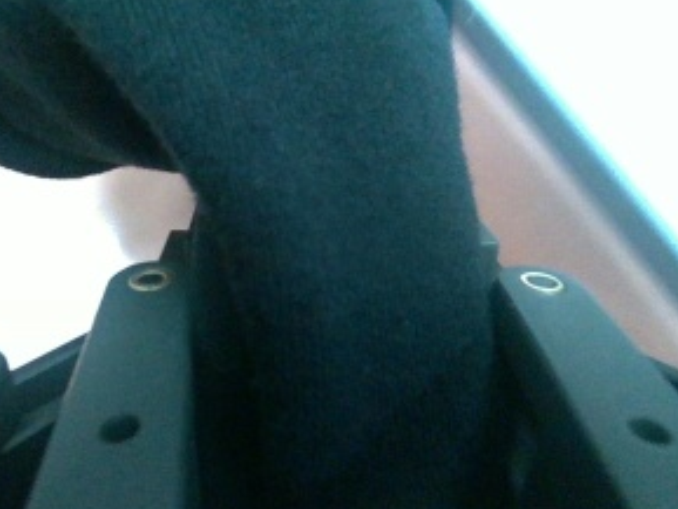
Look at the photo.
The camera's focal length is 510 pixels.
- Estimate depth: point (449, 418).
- approx. 7.2 cm
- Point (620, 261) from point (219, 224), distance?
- approx. 19.9 cm
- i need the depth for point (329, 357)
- approx. 6.6 cm
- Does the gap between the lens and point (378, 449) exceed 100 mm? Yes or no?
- no
